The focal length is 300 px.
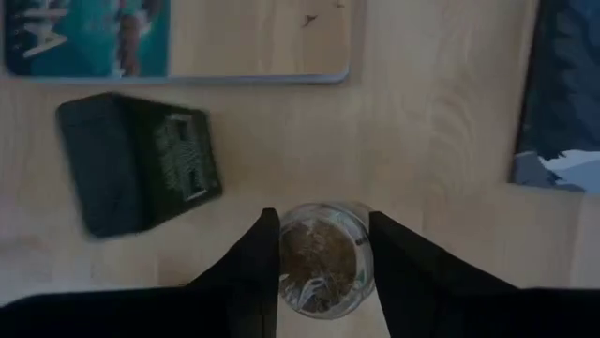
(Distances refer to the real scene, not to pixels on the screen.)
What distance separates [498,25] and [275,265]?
0.606 feet

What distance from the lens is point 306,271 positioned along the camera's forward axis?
93mm

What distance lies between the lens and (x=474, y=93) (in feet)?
0.571

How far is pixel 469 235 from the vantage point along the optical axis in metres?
0.184

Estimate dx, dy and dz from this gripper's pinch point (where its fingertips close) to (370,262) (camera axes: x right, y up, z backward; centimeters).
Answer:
(1.1, -0.9, 1.6)

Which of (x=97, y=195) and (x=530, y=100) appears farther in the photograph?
(x=530, y=100)

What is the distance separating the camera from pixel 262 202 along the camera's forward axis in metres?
0.198

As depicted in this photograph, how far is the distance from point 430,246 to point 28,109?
0.272 metres

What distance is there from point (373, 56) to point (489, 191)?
0.105 meters

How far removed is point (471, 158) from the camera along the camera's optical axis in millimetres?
178

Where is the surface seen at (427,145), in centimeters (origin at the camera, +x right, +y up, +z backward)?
(7.5, 1.6, -18.0)

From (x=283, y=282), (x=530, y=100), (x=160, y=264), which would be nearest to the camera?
(x=283, y=282)

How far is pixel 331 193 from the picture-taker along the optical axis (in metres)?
0.191

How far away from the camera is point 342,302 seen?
0.092 m

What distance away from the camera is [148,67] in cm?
18.0

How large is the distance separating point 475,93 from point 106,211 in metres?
0.196

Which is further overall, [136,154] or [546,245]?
[546,245]

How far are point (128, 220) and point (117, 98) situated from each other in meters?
0.048

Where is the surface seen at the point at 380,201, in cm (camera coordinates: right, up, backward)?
(4.8, -1.8, -18.8)

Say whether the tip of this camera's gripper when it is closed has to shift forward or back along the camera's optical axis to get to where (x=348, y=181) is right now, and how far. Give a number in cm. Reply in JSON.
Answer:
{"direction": "forward", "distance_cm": 7.9}

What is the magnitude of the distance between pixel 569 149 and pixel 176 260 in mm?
251

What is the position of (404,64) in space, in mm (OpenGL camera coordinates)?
(60, 63, -177)

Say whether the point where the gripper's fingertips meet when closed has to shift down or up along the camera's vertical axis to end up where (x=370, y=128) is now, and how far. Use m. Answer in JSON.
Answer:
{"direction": "up", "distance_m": 0.045}

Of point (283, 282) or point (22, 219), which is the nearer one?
point (283, 282)

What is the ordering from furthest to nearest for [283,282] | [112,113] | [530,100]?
[530,100], [112,113], [283,282]

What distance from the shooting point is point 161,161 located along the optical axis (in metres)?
0.135

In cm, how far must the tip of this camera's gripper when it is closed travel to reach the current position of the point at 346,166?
8.3
